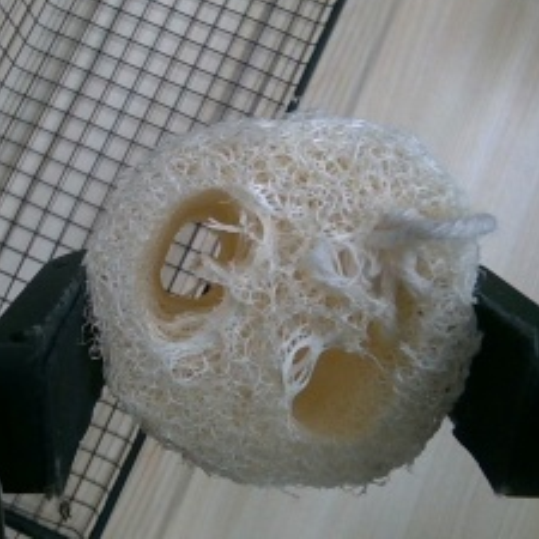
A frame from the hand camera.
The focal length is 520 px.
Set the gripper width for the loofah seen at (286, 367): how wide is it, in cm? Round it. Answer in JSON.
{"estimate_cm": 6}
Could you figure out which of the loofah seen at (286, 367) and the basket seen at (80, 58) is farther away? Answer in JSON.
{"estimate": "basket"}
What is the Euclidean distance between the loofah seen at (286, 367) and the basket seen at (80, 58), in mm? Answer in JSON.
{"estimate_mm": 256}
